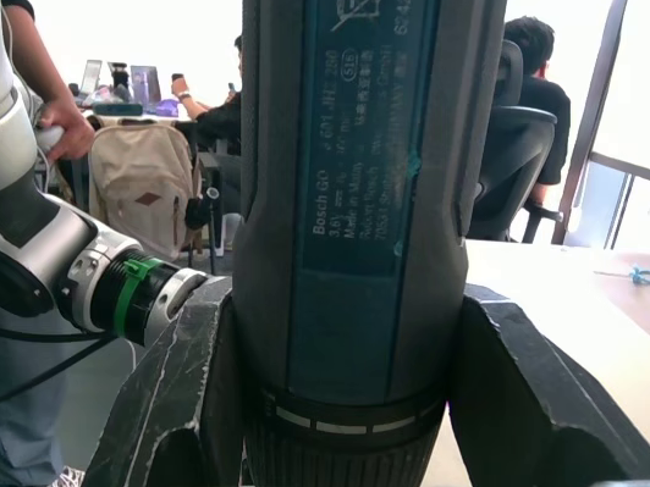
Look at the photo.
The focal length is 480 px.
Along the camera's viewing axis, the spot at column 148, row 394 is 6.1 cm out.
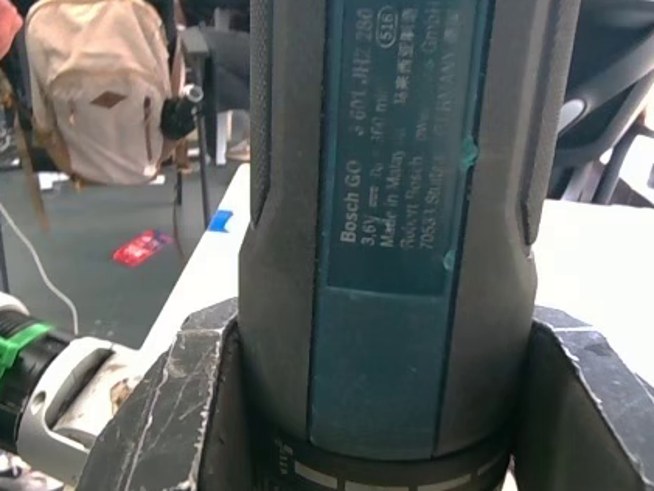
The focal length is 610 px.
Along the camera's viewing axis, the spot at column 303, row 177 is 6.4 cm out.
